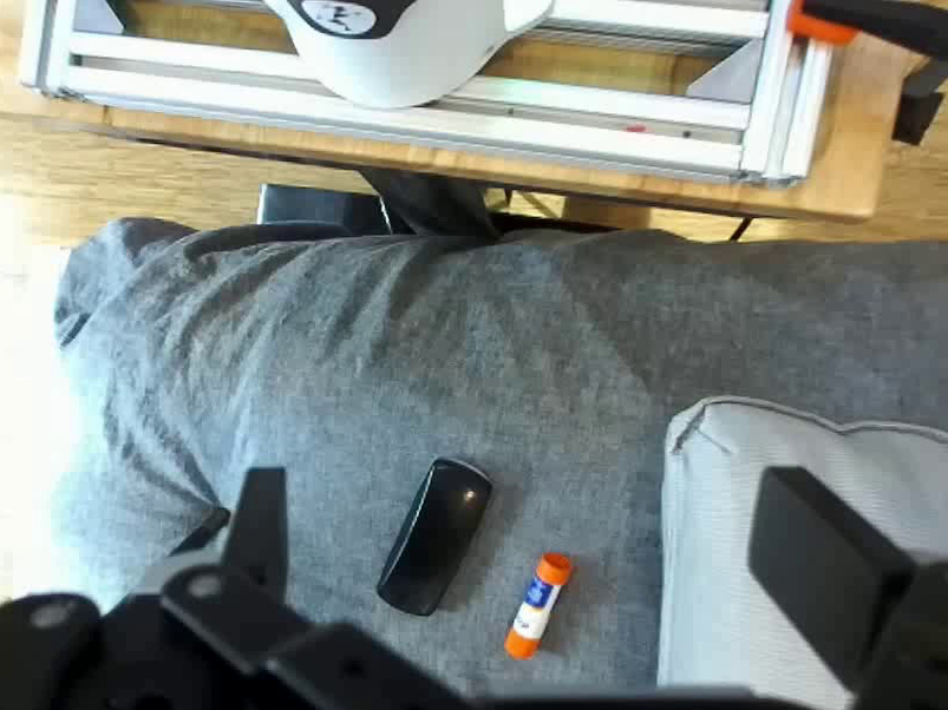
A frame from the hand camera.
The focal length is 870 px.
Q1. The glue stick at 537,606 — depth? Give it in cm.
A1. ~78.0 cm

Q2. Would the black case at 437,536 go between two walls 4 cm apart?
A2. No

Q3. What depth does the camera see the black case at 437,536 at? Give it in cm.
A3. ~80.3 cm

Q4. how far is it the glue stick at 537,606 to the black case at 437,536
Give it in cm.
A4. ~10.9 cm

